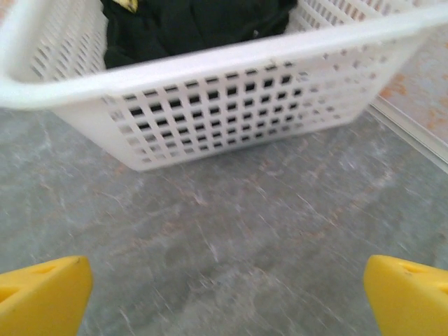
The TCP, moving up or down in the tool frame to center on the white basket near (231, 105), needs to go 0.033 m up.
To face the black t-shirt near (196, 23) head-on, the hand should translate 0.026 m left and 0.079 m up.
